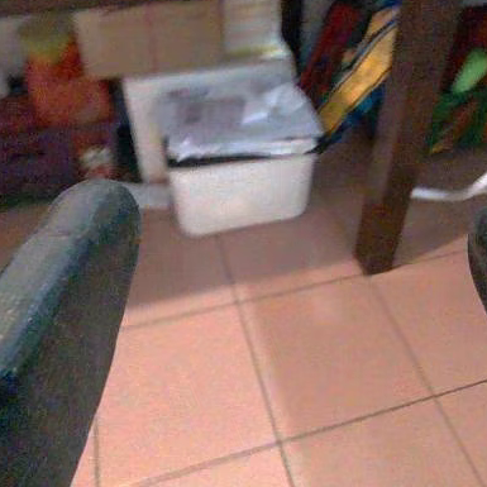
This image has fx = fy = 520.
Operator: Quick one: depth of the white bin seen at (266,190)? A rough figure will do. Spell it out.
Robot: One hundred six centimetres
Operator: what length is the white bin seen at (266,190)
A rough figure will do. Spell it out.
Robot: Twenty-eight centimetres
